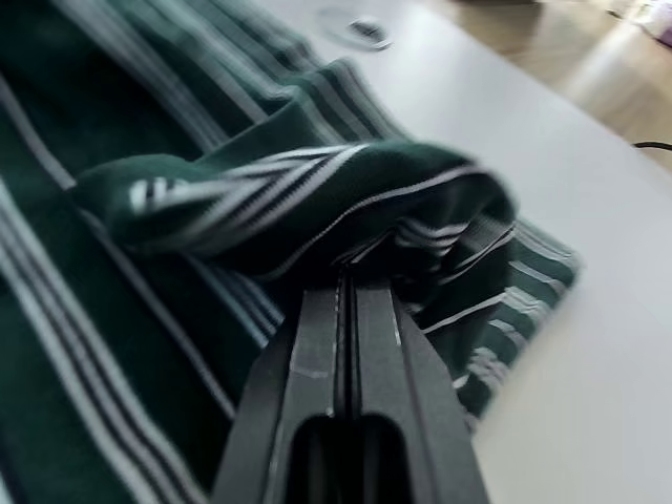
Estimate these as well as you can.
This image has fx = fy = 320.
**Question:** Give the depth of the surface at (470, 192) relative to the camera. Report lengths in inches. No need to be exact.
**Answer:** 3in.

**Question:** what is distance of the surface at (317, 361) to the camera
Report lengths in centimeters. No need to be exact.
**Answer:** Roughly 6cm from the viewpoint.

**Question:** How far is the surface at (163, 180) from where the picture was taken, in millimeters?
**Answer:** Looks like 68mm.

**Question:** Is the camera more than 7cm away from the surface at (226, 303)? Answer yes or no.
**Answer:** yes

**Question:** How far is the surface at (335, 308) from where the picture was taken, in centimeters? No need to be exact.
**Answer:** The depth is 7cm.

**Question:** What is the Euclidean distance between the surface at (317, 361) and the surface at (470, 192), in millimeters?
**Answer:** Best guess: 59mm.

